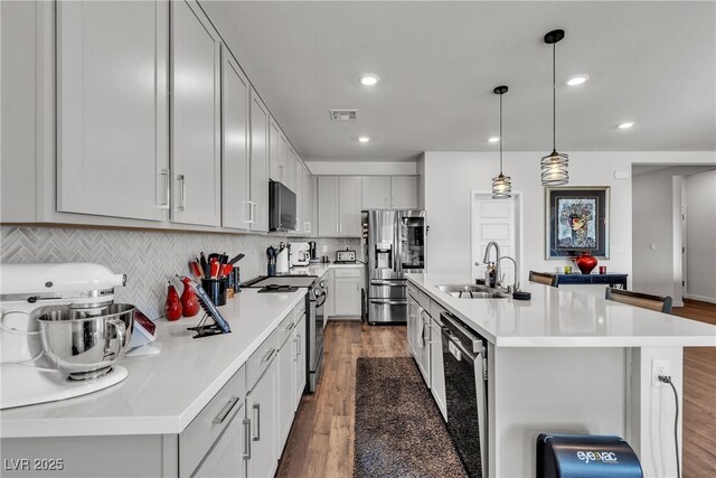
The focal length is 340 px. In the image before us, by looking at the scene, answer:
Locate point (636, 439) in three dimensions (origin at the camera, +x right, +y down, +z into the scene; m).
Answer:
(1.12, 0.81, 1.37)

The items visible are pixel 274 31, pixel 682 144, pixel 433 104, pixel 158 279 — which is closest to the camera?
pixel 158 279

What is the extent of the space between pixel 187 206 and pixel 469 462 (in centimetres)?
182

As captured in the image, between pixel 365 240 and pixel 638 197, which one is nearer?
pixel 365 240

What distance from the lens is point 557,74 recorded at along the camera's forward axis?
2729 mm

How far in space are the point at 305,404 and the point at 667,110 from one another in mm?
4568

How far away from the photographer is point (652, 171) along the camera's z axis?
22.3 feet

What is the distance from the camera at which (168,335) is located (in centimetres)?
139

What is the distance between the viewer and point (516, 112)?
357 cm

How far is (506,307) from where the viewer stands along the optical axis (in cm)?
187

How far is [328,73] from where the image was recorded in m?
2.70

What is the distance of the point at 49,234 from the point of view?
1.16 m

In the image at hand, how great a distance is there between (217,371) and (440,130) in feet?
12.8

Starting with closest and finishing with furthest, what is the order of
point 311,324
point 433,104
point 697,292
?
1. point 311,324
2. point 433,104
3. point 697,292

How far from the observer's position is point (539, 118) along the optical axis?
3734 millimetres

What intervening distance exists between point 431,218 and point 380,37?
3.26m

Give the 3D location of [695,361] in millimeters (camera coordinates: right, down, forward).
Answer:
(3386, 1224, 3398)

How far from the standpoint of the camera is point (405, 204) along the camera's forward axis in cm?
569

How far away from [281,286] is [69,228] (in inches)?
62.9

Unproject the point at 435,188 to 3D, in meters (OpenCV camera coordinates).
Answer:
(1.19, -0.77, 5.18)

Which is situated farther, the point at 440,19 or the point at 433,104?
the point at 433,104

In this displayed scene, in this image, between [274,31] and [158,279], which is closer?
[158,279]

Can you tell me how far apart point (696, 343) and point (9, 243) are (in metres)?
2.37
